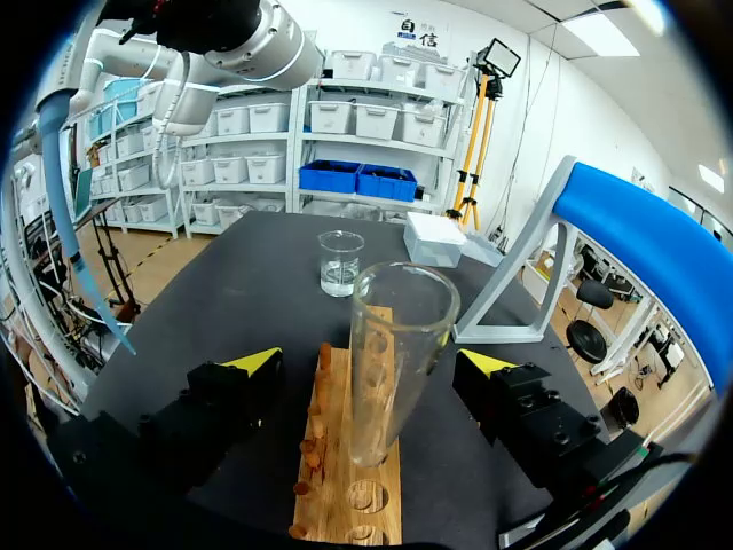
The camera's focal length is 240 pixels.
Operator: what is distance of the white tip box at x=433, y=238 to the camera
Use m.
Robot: Approximately 0.448 m
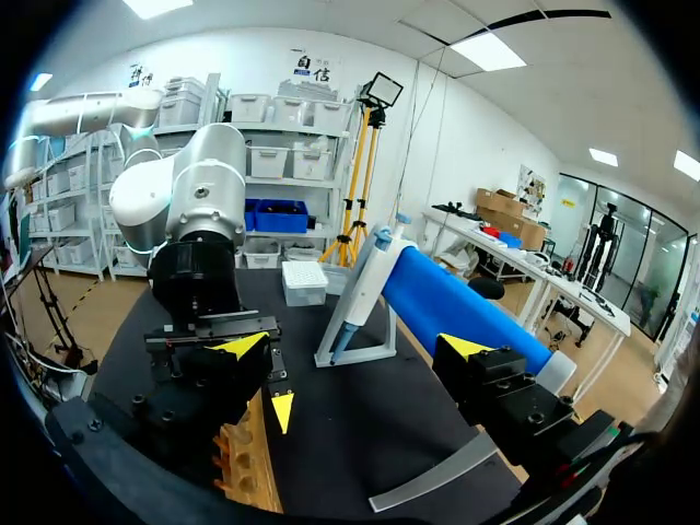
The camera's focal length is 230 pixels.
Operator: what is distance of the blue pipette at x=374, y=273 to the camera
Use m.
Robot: Approximately 0.257 m
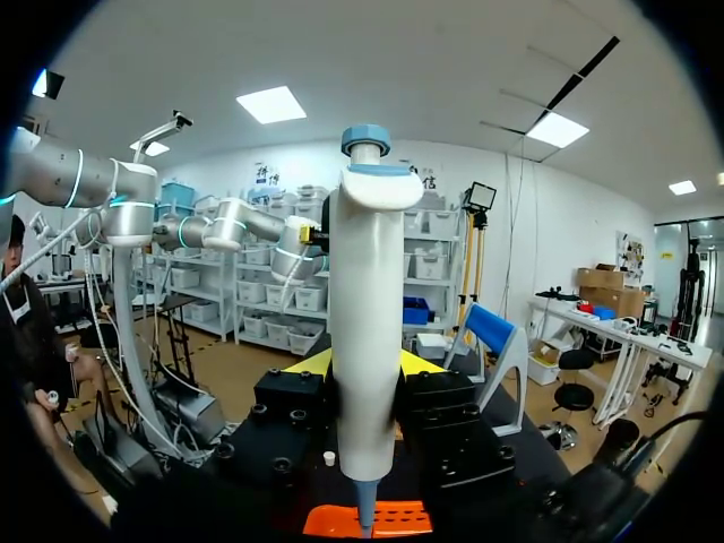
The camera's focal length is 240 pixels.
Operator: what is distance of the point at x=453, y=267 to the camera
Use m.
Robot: Approximately 2.473 m
